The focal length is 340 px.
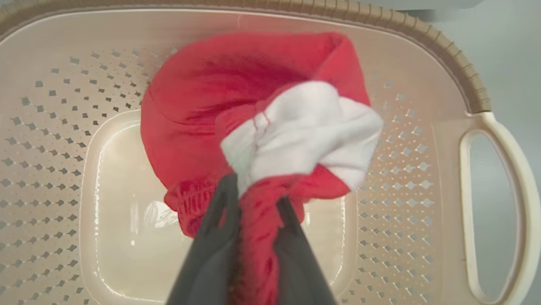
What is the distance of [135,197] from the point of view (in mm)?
264

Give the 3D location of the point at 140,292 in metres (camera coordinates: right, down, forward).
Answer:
(-0.102, 0.110, 0.254)

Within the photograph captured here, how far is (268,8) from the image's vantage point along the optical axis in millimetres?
167

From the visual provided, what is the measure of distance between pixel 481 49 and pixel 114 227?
408 millimetres

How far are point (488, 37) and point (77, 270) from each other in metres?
0.46

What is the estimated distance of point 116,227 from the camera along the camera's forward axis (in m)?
0.26

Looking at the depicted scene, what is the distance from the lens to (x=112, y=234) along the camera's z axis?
10.07 inches

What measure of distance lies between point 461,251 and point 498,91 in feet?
0.91

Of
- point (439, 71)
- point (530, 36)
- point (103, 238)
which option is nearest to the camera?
point (439, 71)

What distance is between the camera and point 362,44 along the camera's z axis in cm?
18.1

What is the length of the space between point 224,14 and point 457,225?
157mm

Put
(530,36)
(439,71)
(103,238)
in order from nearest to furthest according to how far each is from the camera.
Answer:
1. (439,71)
2. (103,238)
3. (530,36)

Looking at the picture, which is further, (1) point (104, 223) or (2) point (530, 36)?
(2) point (530, 36)

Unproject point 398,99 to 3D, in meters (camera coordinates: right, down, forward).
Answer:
(0.071, -0.029, 0.189)

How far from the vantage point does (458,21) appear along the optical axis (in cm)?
36.4

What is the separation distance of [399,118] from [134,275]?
0.22 m

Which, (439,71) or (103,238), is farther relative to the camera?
(103,238)

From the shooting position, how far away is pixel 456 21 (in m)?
0.36

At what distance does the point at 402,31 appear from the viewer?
0.545 feet

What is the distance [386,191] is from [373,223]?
0.086 ft

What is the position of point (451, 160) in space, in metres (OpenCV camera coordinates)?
(0.090, 0.004, 0.171)

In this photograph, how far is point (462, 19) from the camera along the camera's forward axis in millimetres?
366
